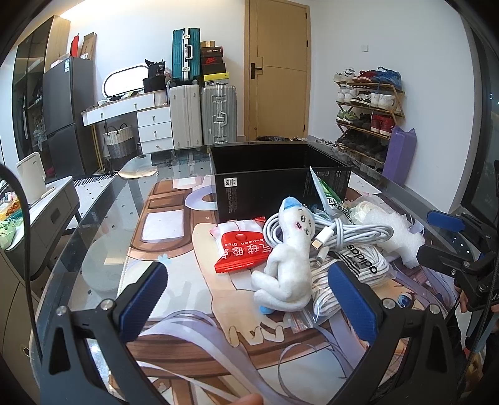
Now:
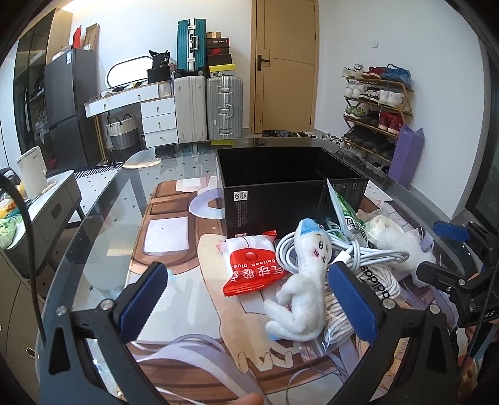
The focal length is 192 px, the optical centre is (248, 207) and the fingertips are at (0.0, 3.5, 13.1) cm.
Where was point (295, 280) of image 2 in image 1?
[279, 249]
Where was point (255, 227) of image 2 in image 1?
[245, 214]
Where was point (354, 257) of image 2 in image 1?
[337, 233]
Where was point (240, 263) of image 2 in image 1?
[230, 242]
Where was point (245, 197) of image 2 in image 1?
[235, 183]
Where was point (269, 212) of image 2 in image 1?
[258, 199]
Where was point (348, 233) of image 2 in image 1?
[330, 211]
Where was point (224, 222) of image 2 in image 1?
[217, 213]
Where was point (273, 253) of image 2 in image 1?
[261, 234]
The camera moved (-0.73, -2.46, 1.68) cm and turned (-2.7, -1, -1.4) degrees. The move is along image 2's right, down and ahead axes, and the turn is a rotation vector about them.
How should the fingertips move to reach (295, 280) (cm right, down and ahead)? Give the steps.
In image 1: (279, 249)
Lens distortion: too large to triangulate
Depth by eye ≈ 11.8 cm
Right of the camera ≈ 3.1 cm
Down from the camera ≈ 4.9 cm
Offset = (right, down, depth) − fingertips = (3.1, 4.9, 11.8) − (0.0, 3.5, 13.1) = (3.1, 1.4, -1.3) cm
If I closed now, would that point be between the fingertips? maybe
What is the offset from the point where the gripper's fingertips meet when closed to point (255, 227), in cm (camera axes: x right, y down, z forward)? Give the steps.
In image 1: (245, 214)
Lens distortion: small
With the camera's turn undone = (245, 214) rotated by (2.7, 1, 1.4) degrees = (248, 205)
Shift in y = 205 − 227 = -22 px
Pixels from centre = 205 − 207 = -2 px
Depth = (focal length × move down − pixels from centre × move ahead) / shift = (192 × (-2.46) − (-2) × 1.68) / (-22) = (-472.32 − (-3.36)) / (-22) = -468.96 / (-22) = 21.3 cm
Right of the camera = (x − centre x) × depth / focal length = (255 − 248) × 21.3 / 192 = 0.8 cm
Down from the camera = (y − centre y) × depth / focal length = (227 − 207) × 21.3 / 192 = 2.2 cm
Offset = (right, down, depth) − fingertips = (0.8, 2.2, 21.3) − (0.0, 3.5, 13.1) = (0.8, -1.3, 8.2) cm
If I closed now, would that point be between the fingertips? no
